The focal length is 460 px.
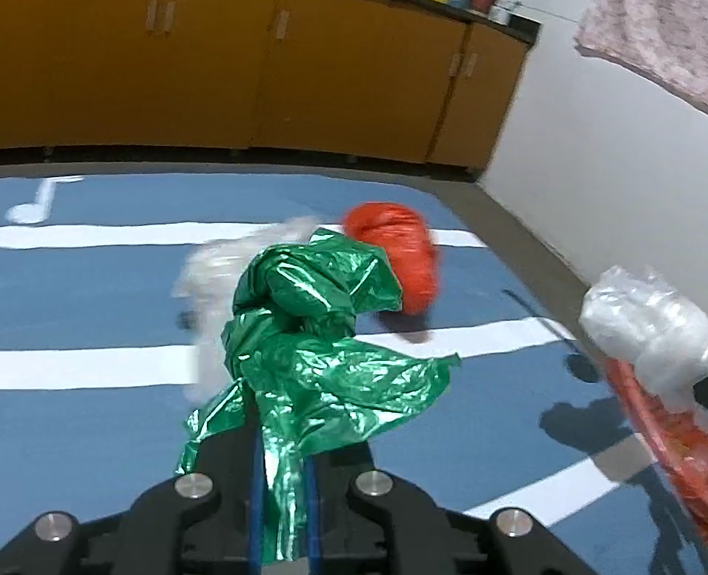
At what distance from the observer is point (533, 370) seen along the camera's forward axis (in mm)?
315

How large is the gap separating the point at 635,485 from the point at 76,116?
163.0cm

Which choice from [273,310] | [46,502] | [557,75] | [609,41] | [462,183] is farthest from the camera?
[462,183]

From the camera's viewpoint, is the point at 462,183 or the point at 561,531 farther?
the point at 462,183

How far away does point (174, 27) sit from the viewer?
1.193m

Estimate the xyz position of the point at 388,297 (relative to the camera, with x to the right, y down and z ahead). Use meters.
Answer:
(0.011, 0.003, 0.152)

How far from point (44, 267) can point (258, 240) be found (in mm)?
150

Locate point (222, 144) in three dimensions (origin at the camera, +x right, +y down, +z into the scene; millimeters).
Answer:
(-464, -517, 1533)

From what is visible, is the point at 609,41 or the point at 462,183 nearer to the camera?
the point at 609,41

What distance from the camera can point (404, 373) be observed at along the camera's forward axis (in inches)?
4.07

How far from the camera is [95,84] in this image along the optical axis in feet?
3.902

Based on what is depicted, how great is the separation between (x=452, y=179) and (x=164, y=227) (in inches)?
75.96

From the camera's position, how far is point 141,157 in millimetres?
1458

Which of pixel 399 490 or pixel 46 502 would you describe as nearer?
pixel 399 490

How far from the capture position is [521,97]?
1.855 m

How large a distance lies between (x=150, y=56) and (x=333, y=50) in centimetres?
63.5

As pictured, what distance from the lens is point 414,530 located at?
0.211 ft

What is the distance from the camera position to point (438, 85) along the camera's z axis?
171.7 cm

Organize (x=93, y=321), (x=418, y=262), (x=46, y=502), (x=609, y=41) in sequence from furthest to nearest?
(x=609, y=41)
(x=418, y=262)
(x=93, y=321)
(x=46, y=502)

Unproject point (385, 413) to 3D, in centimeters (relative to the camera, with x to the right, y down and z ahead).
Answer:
(0.7, 2.7, 9.6)

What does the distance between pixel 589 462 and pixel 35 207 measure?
1.494 feet

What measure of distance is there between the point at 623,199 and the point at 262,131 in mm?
1368

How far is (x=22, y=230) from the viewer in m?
0.276
